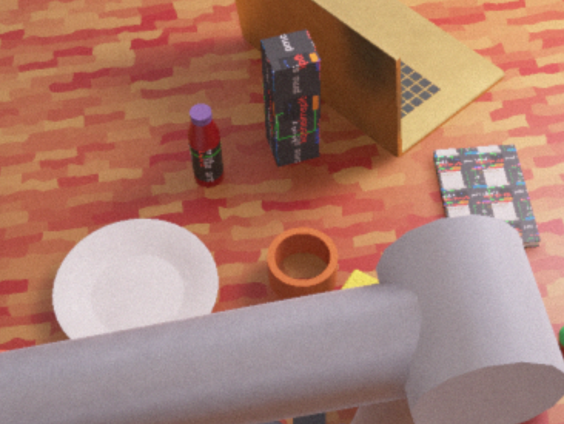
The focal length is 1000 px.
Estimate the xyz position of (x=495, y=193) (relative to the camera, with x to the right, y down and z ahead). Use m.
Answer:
(0.305, -0.026, 1.444)

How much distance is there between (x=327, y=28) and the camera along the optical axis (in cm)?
140.2

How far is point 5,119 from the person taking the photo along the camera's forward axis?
1573mm

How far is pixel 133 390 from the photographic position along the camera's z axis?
1.899ft

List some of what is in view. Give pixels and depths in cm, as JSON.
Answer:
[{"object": "plate", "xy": [133, 278], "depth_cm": 138.5}, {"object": "laptop", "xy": [358, 57], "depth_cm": 138.8}, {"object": "bottle", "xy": [205, 147], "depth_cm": 140.6}]

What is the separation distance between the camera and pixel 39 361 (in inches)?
23.35

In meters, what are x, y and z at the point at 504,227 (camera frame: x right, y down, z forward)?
(0.134, 0.009, 0.610)

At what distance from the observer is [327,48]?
1.443 metres

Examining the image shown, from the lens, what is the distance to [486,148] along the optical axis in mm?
1493

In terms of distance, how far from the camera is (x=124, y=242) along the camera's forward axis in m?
1.412

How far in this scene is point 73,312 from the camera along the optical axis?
1.343m
